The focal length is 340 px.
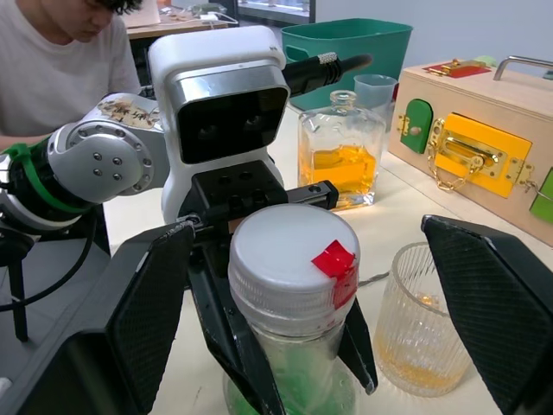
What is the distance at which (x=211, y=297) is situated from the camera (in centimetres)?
12.8

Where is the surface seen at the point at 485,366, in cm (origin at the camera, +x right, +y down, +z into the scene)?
(4.6, 3.6, 7.4)

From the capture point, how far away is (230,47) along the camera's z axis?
11.4cm

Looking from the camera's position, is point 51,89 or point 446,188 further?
point 51,89

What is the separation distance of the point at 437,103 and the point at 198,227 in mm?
422

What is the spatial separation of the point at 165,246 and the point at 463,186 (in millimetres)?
456

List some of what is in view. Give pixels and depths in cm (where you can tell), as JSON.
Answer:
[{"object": "white cap", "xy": [289, 259], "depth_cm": 9.1}, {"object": "glass", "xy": [428, 324]}]

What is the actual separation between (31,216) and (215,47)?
198 mm

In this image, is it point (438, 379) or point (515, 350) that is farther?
point (438, 379)

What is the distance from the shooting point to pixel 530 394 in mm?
62

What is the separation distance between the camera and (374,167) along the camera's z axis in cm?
39.9

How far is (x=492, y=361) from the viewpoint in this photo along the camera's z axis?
7.2 centimetres

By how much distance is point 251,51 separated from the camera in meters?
0.115

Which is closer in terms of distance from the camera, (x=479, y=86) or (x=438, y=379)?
(x=438, y=379)

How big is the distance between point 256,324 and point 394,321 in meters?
0.163

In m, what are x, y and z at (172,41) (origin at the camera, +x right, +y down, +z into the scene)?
(-0.035, -0.054, 0.112)

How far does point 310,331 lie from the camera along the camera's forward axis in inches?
3.68

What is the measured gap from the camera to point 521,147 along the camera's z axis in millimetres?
367
